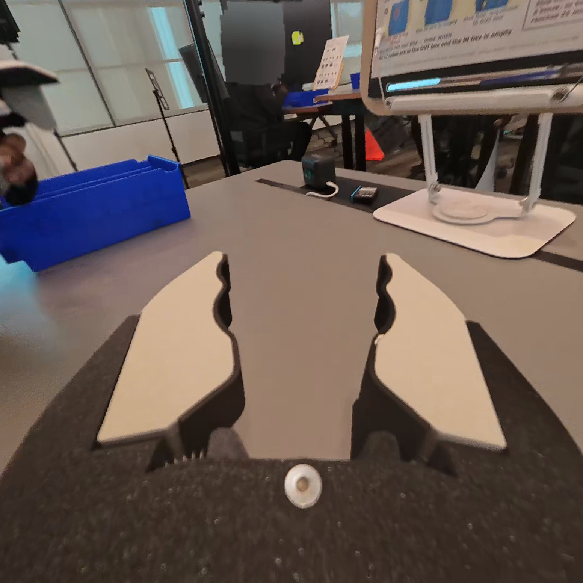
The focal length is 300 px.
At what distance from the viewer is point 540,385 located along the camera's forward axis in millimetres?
204

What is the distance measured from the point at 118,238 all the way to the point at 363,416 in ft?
1.707

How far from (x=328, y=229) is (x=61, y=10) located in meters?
5.305

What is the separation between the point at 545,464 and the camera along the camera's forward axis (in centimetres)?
5.6

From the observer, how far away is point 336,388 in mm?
233

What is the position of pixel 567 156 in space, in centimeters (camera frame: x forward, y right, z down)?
(86.4, 85.0, -41.6)

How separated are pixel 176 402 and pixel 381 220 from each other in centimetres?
43.7

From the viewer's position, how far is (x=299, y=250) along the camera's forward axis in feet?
1.375

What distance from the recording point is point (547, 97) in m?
0.253

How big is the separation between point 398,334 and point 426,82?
39.1 centimetres

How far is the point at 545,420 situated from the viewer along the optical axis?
0.204ft

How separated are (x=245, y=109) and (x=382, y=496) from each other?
2.713 meters

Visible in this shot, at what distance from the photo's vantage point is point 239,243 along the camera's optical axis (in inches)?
18.51

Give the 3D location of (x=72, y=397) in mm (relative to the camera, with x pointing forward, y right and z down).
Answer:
(70, -47, 23)

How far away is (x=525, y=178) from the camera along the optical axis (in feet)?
5.347

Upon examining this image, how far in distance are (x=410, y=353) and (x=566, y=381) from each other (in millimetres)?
207

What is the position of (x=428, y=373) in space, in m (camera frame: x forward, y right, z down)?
(0.073, 0.034, 0.020)

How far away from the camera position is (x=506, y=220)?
38.8 centimetres
